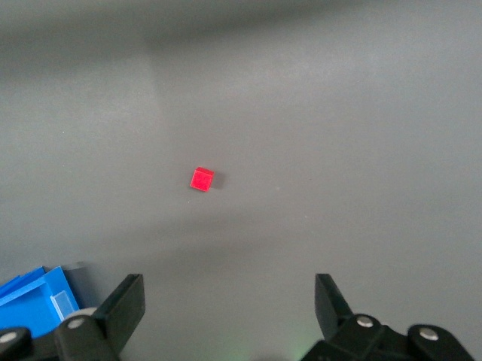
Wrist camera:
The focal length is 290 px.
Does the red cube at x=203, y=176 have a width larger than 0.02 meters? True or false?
True

